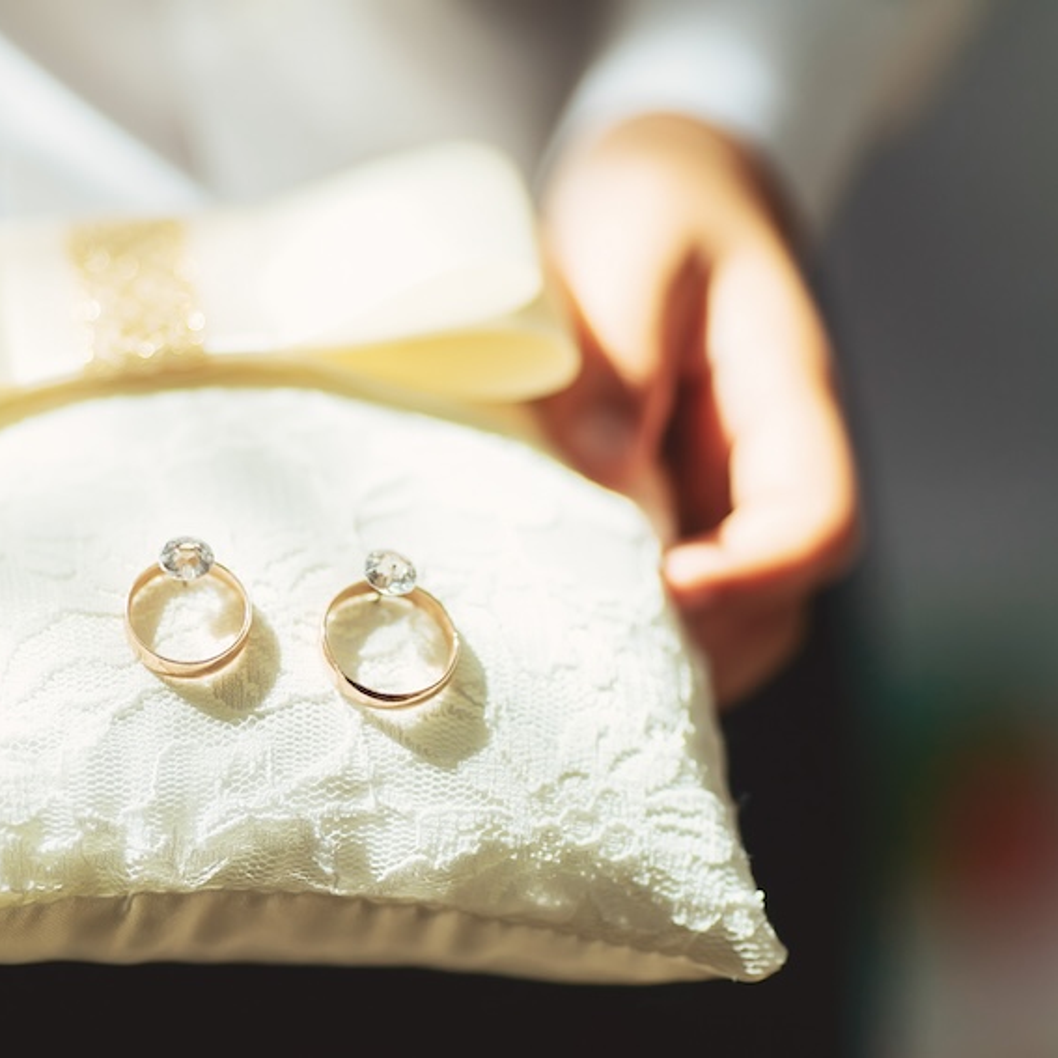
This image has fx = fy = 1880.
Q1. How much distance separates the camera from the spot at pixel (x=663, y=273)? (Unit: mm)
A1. 342 mm

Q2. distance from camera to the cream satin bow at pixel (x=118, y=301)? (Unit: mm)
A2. 309 mm

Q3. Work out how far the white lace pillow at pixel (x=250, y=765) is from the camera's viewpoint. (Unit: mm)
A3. 266 mm

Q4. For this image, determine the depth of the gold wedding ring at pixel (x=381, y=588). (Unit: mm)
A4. 276 mm

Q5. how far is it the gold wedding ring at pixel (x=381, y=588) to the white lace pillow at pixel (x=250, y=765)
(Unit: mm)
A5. 33 mm

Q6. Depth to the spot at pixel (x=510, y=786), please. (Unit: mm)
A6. 271 mm

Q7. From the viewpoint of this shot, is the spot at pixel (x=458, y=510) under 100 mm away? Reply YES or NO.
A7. NO

